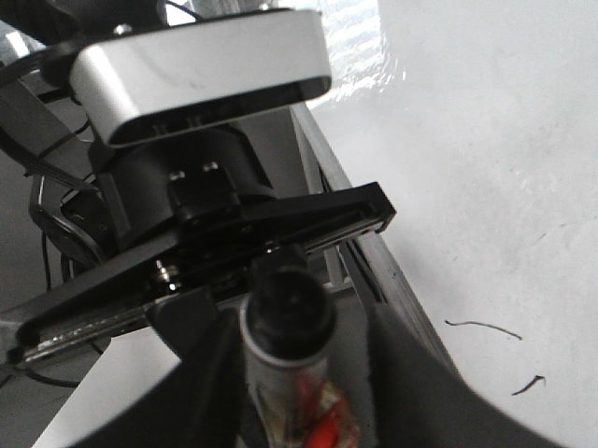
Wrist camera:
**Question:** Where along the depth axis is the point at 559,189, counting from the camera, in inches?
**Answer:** In camera coordinates, the point at 559,189 has a depth of 9.5 inches.

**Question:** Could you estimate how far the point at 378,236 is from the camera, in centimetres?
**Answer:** Seen from the camera, the point at 378,236 lies at a depth of 35.0 centimetres.

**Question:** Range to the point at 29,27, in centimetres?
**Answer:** The point at 29,27 appears at a camera distance of 18.9 centimetres.

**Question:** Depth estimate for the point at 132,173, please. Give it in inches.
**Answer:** Relative to the camera, the point at 132,173 sits at a depth of 6.3 inches.

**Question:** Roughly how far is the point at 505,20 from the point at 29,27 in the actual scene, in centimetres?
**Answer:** The distance of the point at 505,20 from the point at 29,27 is about 28.5 centimetres.

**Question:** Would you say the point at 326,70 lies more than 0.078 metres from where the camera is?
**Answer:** Yes.

